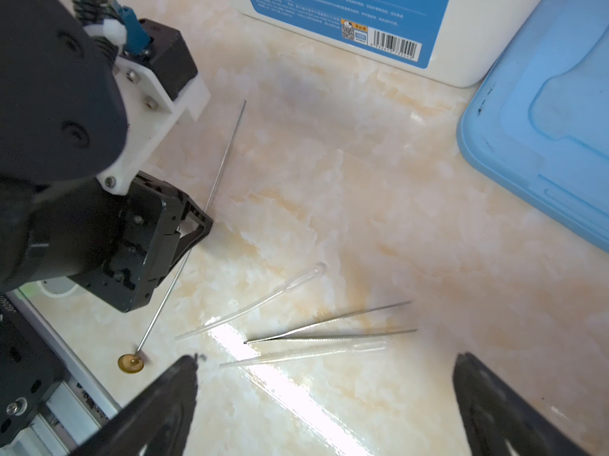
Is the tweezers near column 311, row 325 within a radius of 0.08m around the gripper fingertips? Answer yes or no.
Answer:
no
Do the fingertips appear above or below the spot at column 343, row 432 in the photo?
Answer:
above
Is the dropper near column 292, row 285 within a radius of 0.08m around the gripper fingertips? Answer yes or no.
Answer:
no
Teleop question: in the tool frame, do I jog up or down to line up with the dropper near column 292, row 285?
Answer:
down
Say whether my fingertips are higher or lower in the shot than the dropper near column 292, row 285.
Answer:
lower
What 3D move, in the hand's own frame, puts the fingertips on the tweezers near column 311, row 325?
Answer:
0.009m left, 0.086m down and 0.097m forward
